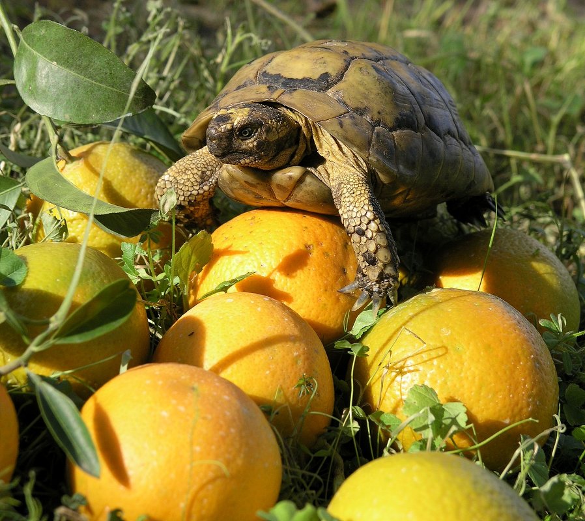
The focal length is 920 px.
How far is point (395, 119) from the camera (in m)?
0.405
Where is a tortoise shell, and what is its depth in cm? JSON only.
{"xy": [367, 118], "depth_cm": 39.9}
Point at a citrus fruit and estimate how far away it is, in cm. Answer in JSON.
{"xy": [463, 366], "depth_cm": 32.5}
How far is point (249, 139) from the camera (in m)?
0.396
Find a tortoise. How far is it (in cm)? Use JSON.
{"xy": [336, 149], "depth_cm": 41.0}
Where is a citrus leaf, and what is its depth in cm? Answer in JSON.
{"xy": [75, 76], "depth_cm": 36.7}
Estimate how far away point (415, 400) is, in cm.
31.6
